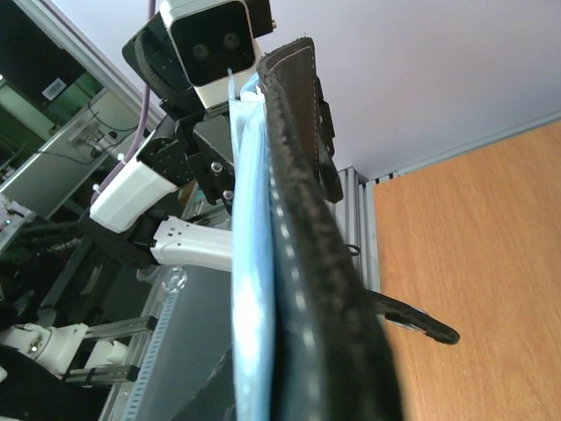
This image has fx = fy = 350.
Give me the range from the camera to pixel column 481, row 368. 40.3 centimetres
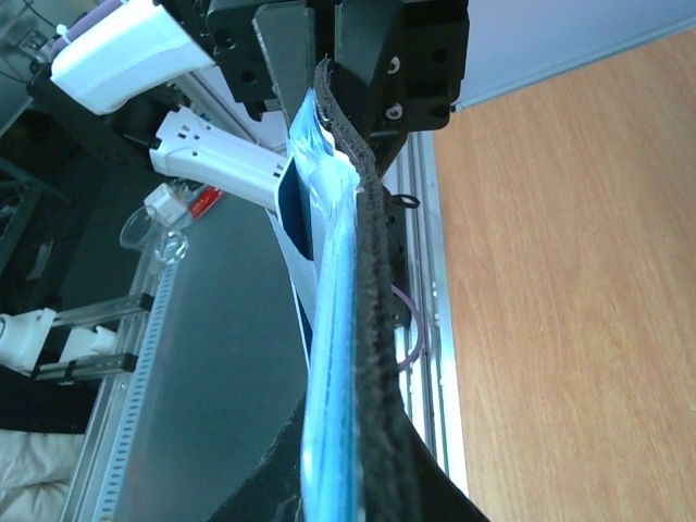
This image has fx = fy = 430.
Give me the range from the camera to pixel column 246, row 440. 55.5 centimetres
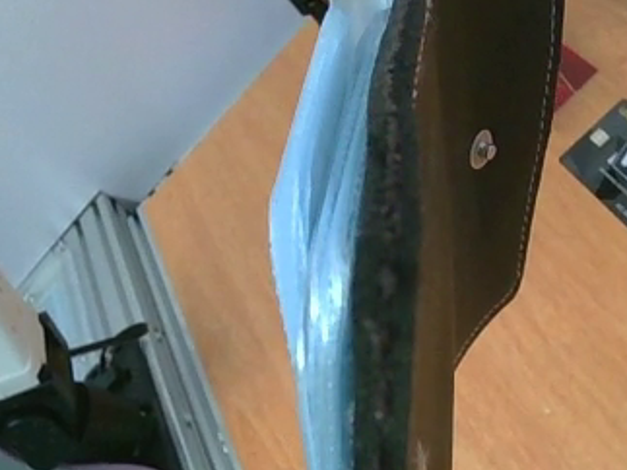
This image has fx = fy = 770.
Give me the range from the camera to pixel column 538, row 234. 45.7 centimetres
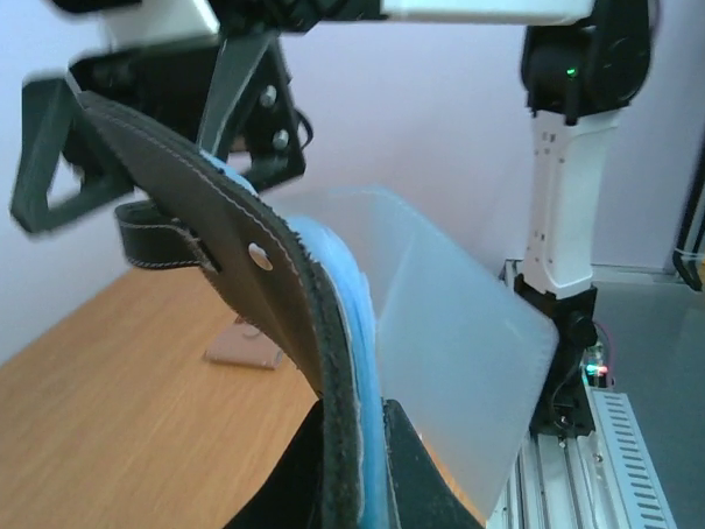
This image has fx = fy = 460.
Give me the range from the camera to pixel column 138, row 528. 44.2 centimetres
